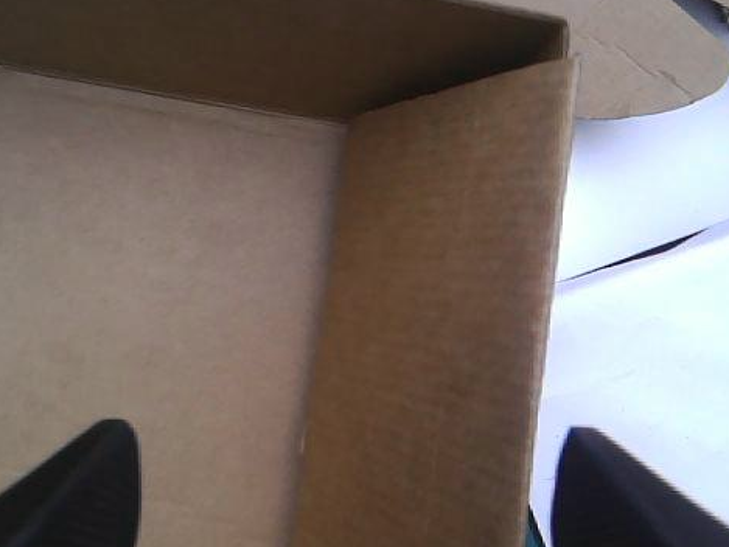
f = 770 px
Depth comparison between the spot at pixel <669, 275> and the spot at pixel <481, 510>: which is farther?
In terms of distance to the camera, between the spot at pixel <669, 275> and the spot at pixel <481, 510> the larger belongs to the spot at pixel <669, 275>.
What's the depth to the tray floor located at <76, 250>? In mm, please. No need to be exact.
As far as I can tell, the tray floor located at <76, 250> is 266 mm from the camera.
What's the z-distance of the spot at pixel <572, 233> from the camera? In mm, please. No need to be exact.
The spot at pixel <572, 233> is at a depth of 286 mm.
How much distance separates the camera from the spot at pixel <695, 24>? In mm, please. No need to be exact.
The depth of the spot at pixel <695, 24> is 285 mm.
Estimate how far the spot at pixel <669, 275> lies from the tray floor located at <76, 250> in the physical scene. In mm, please. No need to be exact.
distance from the tray floor located at <76, 250> to the spot at pixel <669, 275> is roughly 212 mm
